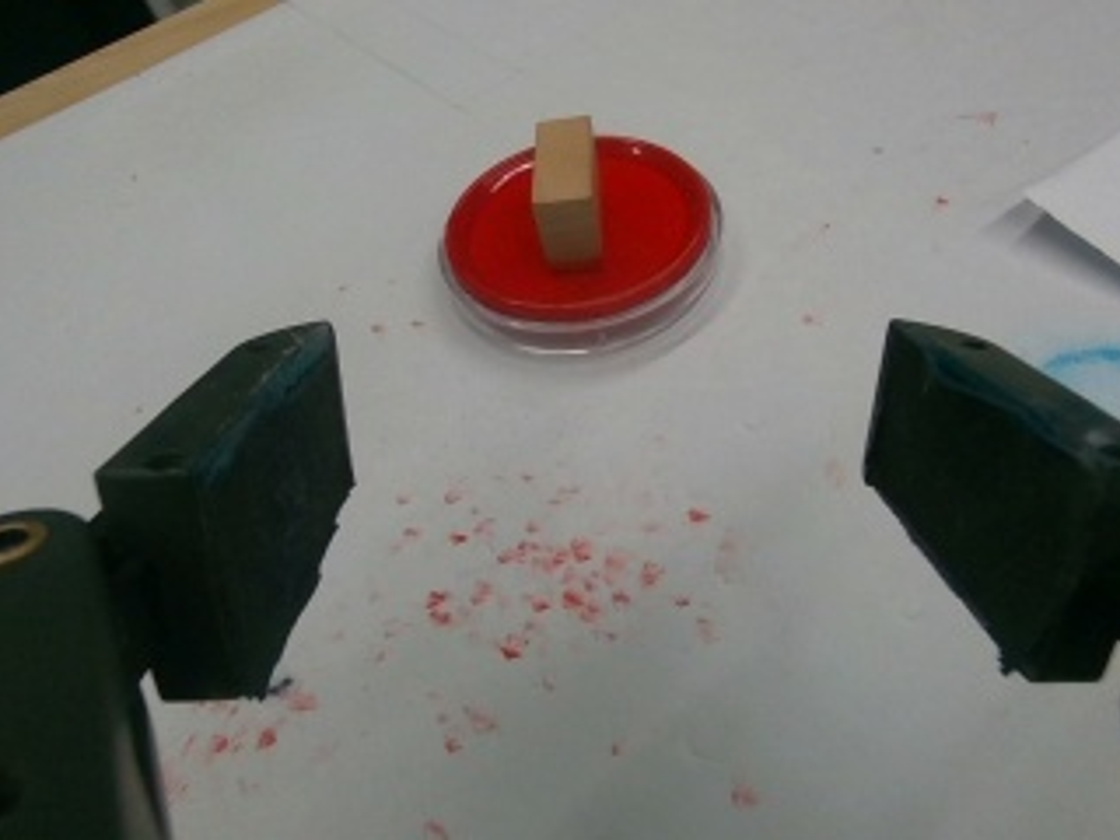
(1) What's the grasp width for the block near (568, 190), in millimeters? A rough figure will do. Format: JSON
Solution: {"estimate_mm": 16}
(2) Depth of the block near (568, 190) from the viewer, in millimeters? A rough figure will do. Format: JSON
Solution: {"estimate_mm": 186}
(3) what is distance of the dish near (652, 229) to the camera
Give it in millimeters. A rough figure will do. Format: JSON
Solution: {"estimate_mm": 209}
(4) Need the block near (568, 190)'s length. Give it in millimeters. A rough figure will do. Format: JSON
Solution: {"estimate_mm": 39}
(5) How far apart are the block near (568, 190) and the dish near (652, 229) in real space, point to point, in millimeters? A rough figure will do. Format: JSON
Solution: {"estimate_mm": 33}
